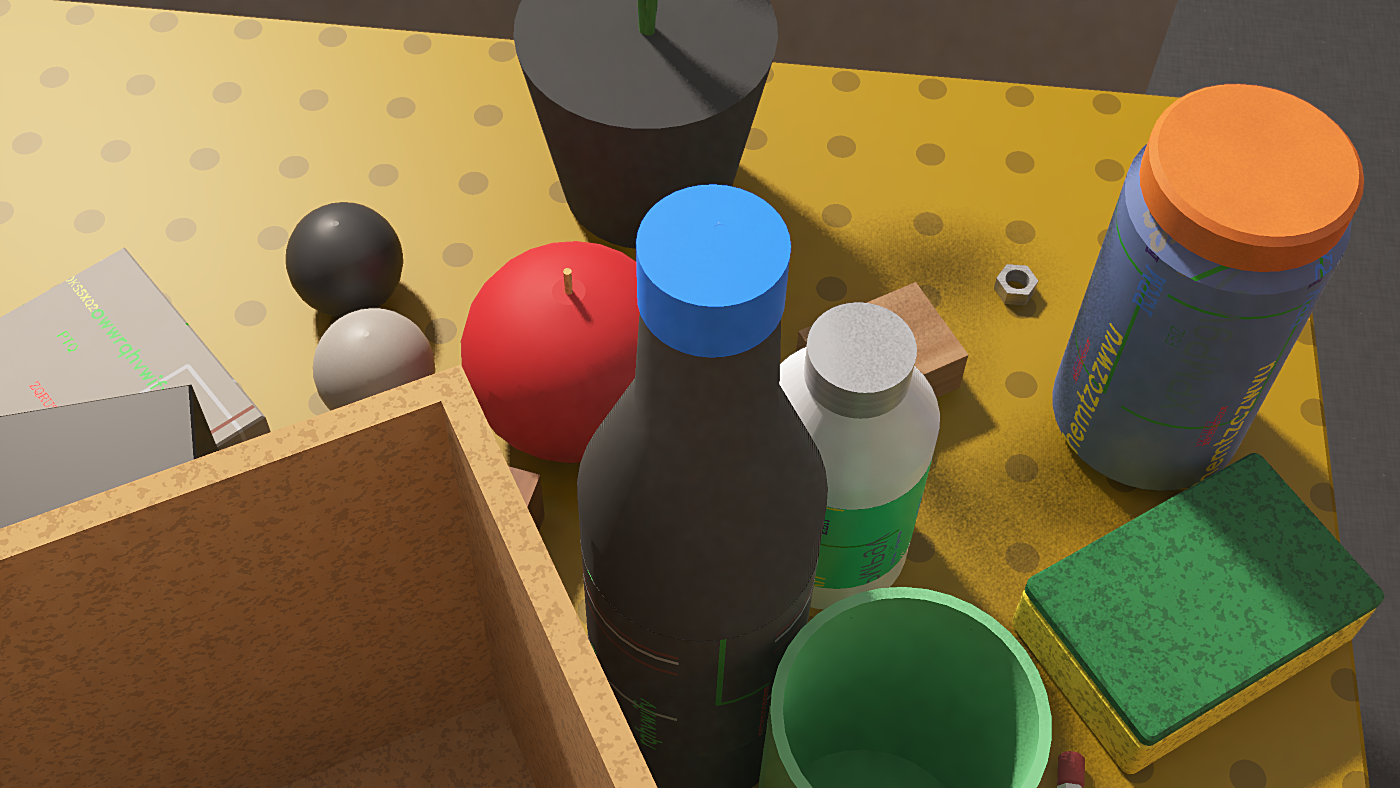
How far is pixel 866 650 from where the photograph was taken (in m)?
0.457

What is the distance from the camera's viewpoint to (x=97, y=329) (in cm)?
56.9

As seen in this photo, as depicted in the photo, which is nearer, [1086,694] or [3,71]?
[1086,694]

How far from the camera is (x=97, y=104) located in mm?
657

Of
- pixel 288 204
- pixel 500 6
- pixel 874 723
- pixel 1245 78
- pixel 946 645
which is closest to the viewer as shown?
pixel 946 645

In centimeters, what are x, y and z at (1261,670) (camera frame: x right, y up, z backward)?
(16.5, -8.1, -50.7)

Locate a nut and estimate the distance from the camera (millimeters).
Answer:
(1017,276), 618 millimeters

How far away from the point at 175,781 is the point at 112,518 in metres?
0.137

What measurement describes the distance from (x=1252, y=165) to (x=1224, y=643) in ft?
0.465

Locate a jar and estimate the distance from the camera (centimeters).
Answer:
(1204, 282), 47.8 centimeters

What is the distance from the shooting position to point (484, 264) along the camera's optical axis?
2.032ft

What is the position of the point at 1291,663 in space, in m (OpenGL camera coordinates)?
(0.178, -0.081, -0.518)

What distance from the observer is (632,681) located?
447mm

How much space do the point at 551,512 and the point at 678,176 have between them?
0.396 feet

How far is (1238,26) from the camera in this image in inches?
67.39

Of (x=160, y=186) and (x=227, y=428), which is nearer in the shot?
(x=227, y=428)

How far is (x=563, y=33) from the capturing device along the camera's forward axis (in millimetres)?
573

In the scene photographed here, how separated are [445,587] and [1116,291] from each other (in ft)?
0.704

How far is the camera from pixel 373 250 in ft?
1.899
